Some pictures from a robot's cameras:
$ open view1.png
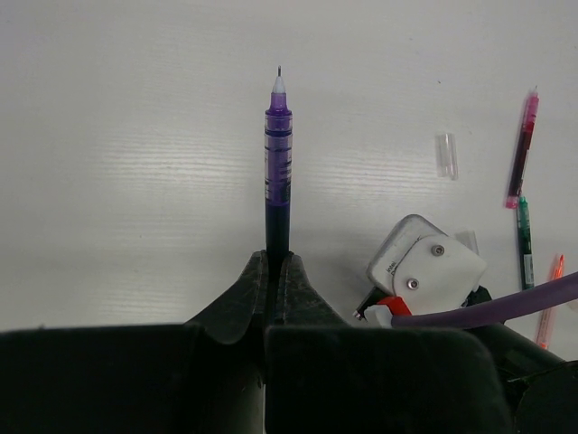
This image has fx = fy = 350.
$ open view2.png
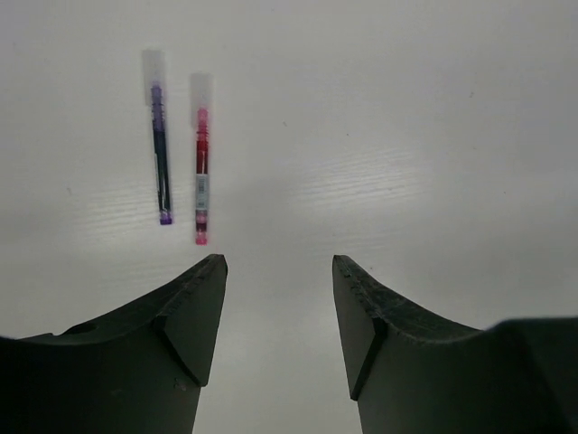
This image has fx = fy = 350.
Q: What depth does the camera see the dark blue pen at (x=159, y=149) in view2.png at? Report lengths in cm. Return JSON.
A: {"value_cm": 28.5}
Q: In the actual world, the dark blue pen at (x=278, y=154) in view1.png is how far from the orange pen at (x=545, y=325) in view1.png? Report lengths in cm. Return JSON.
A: {"value_cm": 37.6}
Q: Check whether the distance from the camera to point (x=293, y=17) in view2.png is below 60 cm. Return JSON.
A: {"value": true}
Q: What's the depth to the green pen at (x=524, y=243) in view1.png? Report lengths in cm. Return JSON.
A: {"value_cm": 34.4}
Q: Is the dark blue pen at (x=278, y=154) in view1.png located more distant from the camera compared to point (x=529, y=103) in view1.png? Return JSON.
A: {"value": false}
